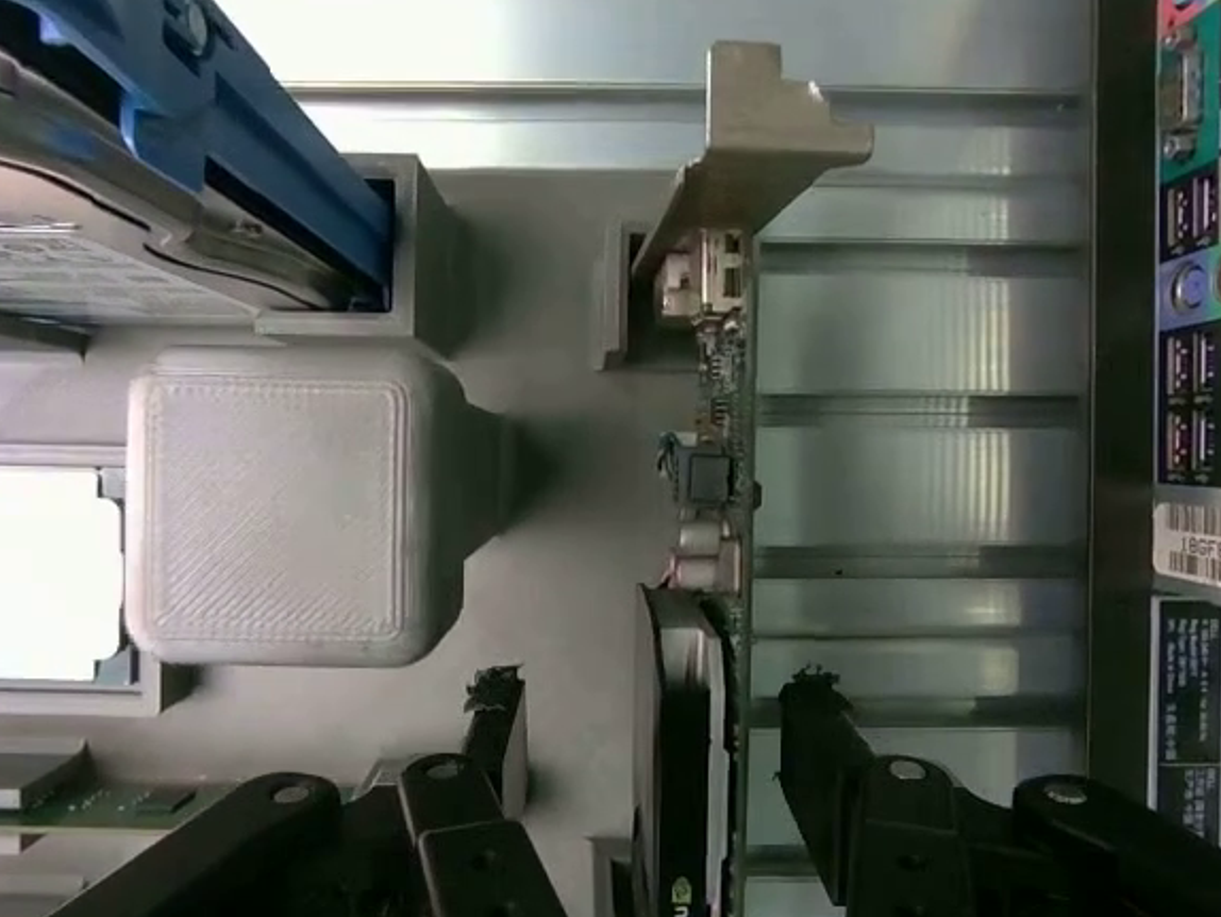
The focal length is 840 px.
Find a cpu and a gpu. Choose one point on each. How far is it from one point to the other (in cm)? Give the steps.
Cpu: pixel (15, 573), depth ≈ 19.7 cm
Gpu: pixel (724, 469), depth ≈ 14.0 cm
Difference in the image plane ≈ 16.2 cm
Depth difference = 19.7 − 14.0 = 5.7 cm
Total distance = √(difference in the image plane² + depth difference²) = √(16.2² + 5.7²) = 17.2 cm
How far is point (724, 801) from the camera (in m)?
0.138
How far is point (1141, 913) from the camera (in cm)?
8.2
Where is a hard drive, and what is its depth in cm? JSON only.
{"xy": [58, 258], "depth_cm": 12.7}
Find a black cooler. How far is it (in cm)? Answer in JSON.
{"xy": [679, 758], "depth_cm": 13.8}
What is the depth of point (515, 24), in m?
0.218
